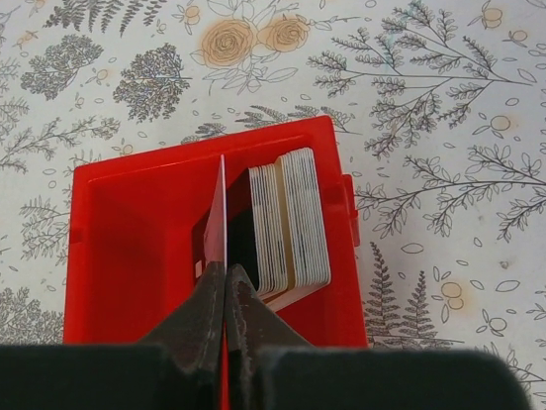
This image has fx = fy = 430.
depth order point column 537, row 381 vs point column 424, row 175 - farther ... point column 424, row 175
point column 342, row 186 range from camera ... 16.5 cm
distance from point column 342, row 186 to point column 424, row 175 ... 9.3 cm
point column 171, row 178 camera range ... 19.2 cm
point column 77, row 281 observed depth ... 17.3 cm
